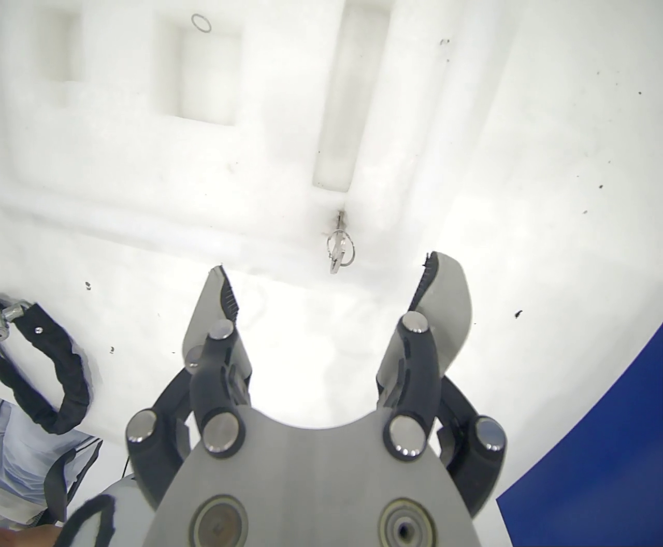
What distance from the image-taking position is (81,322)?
256 mm

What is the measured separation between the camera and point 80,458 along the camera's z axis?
562 millimetres

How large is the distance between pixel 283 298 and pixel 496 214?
0.182m

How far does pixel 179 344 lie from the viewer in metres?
0.253

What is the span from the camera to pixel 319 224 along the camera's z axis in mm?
155

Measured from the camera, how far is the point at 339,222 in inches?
6.06

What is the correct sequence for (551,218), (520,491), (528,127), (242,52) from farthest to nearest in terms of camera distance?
1. (520,491)
2. (551,218)
3. (528,127)
4. (242,52)

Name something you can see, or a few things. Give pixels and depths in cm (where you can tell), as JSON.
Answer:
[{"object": "foam block", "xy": [130, 155], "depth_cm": 15.0}, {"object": "small silver key", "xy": [338, 247], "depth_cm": 15.5}, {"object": "loose ring", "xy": [202, 22]}]

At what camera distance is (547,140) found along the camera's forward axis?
152mm

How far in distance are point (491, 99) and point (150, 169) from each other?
219 millimetres

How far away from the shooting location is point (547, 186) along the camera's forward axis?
163 millimetres

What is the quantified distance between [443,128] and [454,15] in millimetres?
51

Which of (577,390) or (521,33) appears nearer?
(521,33)

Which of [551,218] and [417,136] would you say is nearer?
[417,136]

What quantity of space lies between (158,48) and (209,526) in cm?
20.1

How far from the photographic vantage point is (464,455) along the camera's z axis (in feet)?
0.221

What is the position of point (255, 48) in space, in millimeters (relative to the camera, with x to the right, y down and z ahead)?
(-36, -112, 124)

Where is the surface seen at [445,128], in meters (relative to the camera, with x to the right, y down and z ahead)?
(0.067, -0.073, 0.131)
